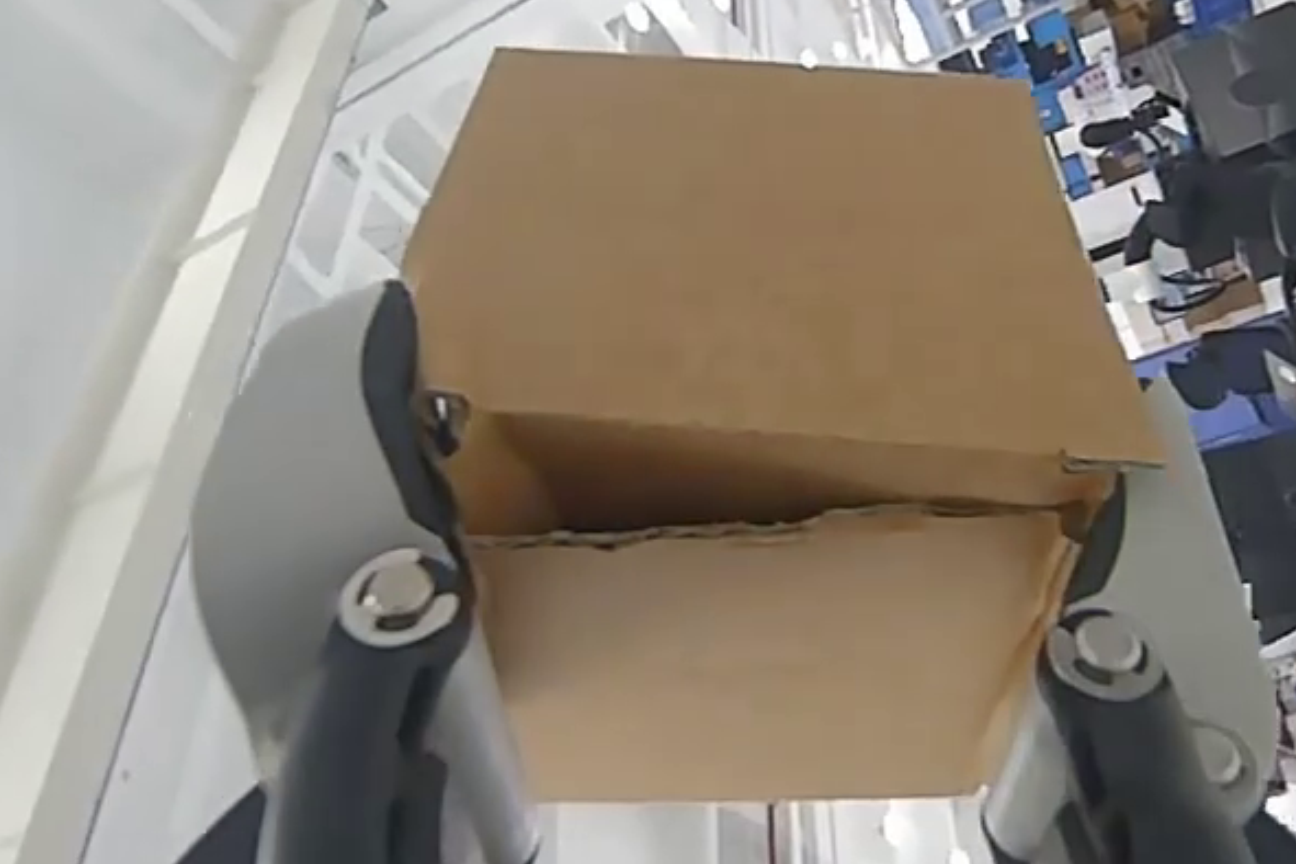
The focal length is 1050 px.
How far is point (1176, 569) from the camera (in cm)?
9.8
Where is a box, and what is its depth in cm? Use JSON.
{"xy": [790, 373], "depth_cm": 10.9}
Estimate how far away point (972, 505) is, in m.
0.110
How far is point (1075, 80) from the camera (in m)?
7.099
